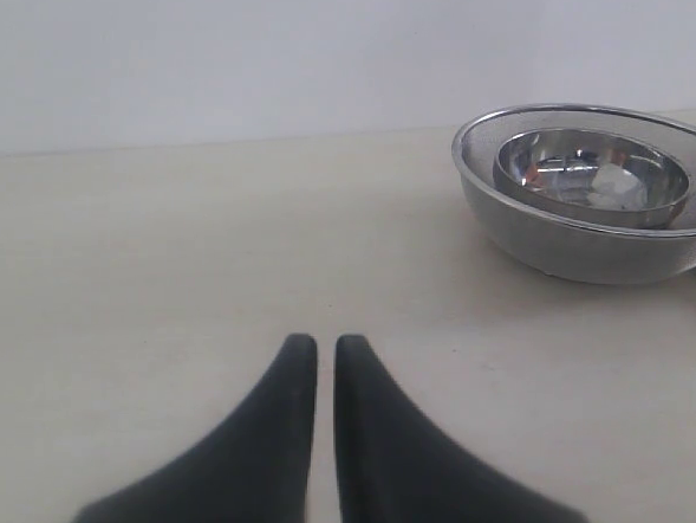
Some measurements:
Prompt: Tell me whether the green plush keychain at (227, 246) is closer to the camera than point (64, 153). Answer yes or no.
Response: I don't see any green plush keychain in this image.

Prompt: Locate a bowl with one point.
Response: (591, 179)

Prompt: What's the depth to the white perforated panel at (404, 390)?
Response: I don't see any white perforated panel in this image.

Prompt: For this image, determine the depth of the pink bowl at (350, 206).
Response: This image doesn't seem to have a pink bowl in it.

